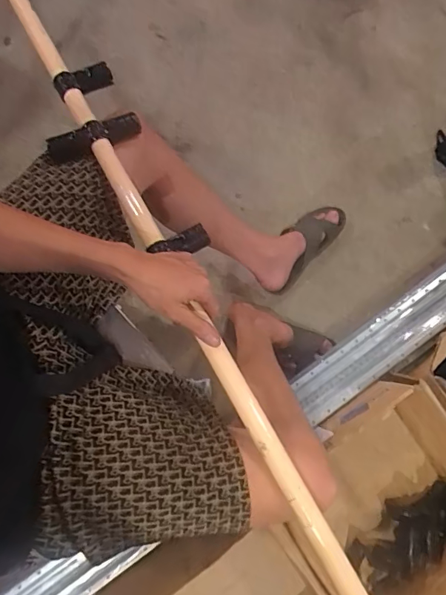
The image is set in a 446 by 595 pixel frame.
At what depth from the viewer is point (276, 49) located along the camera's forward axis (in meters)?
1.19

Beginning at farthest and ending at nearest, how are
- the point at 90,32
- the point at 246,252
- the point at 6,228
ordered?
the point at 90,32 → the point at 246,252 → the point at 6,228

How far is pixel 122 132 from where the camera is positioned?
65.3 cm

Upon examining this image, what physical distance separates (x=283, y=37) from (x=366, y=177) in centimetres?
42.8

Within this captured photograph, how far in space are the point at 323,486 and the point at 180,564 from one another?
0.955 feet

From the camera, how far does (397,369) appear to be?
884 millimetres

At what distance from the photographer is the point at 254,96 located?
3.828 ft

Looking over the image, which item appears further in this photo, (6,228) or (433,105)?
(433,105)

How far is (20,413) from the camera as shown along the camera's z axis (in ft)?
1.60

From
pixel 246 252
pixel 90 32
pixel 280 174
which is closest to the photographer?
pixel 246 252

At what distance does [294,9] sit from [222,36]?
8.83 inches

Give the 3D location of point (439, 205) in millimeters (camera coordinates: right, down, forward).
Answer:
(530, -226, 1137)

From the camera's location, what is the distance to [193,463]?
1.766 feet

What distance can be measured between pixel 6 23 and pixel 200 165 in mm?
617

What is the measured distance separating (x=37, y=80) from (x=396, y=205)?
0.96 m

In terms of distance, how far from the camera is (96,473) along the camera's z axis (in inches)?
20.09

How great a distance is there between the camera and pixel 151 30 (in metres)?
1.22

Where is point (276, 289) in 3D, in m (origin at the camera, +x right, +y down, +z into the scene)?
(0.119, -0.018, 1.039)

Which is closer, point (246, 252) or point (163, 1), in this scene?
point (246, 252)

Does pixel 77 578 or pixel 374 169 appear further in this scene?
pixel 374 169

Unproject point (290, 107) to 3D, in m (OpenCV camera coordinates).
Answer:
(0.170, -0.477, 1.165)

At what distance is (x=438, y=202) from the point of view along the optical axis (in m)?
1.14

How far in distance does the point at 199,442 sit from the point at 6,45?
1169 millimetres
